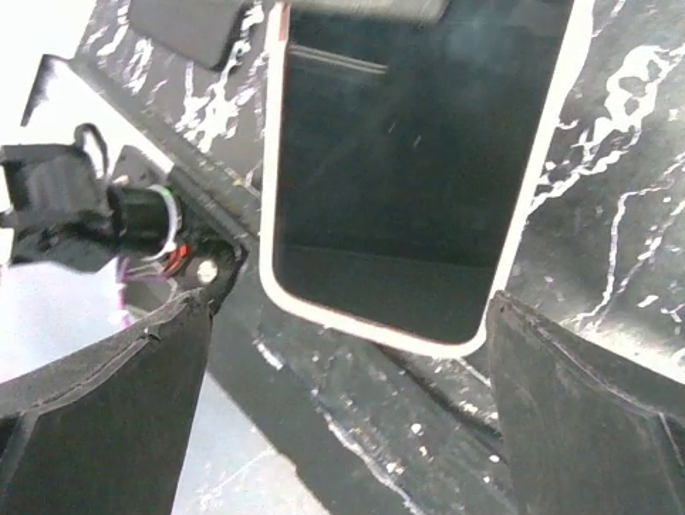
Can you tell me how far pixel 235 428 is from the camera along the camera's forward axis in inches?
17.85

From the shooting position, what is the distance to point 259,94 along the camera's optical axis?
0.442m

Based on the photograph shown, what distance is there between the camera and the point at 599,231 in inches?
11.55

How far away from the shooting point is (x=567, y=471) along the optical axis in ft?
0.308

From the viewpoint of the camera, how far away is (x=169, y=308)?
129 millimetres

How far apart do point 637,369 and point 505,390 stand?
4.0 cm

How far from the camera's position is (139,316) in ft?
1.726

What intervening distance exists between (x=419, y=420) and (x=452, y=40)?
27.0cm

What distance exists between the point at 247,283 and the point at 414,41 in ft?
1.075

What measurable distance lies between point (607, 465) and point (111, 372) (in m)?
0.077

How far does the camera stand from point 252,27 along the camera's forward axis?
0.448 metres

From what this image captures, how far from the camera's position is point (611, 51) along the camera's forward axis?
0.946ft

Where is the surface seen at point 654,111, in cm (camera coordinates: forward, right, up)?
(27.7, 16.0, 7.4)

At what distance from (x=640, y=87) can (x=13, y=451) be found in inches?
12.18

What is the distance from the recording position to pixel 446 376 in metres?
0.349

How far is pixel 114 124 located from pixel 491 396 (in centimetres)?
45.1

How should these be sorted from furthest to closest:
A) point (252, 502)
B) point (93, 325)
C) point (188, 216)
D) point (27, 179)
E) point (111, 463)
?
point (93, 325), point (188, 216), point (252, 502), point (27, 179), point (111, 463)

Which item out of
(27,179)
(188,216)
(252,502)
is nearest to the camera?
(27,179)

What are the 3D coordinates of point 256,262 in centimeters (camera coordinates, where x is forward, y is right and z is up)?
(44.7, -6.8, -0.4)

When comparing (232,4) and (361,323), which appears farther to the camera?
(232,4)

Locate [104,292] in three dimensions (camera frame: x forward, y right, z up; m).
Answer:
(0.565, -0.239, -0.035)

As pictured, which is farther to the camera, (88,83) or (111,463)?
(88,83)

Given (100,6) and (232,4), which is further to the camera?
(100,6)
